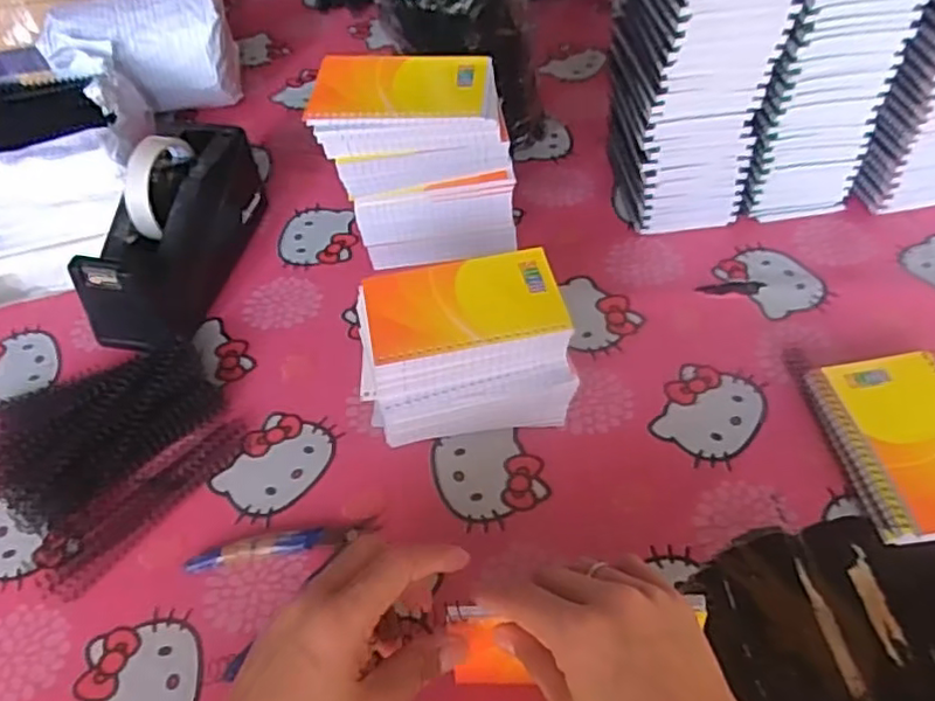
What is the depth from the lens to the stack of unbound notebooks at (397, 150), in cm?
60.2
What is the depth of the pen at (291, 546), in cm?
47.0
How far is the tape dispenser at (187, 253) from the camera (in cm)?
61.1
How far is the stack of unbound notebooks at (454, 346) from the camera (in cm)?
51.8
